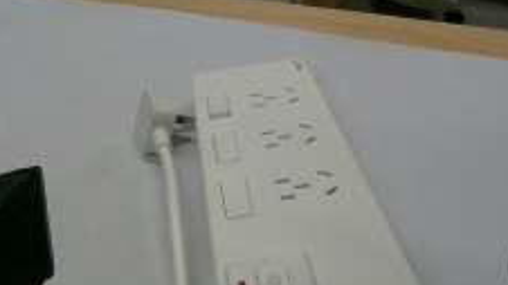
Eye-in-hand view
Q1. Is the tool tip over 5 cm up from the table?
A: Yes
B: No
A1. A: Yes

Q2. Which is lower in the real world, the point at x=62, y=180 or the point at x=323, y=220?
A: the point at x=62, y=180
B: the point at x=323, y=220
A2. A: the point at x=62, y=180

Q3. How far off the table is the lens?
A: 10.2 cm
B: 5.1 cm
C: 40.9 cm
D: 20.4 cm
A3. D: 20.4 cm

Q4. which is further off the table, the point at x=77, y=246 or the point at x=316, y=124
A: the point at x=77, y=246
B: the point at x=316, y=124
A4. B: the point at x=316, y=124

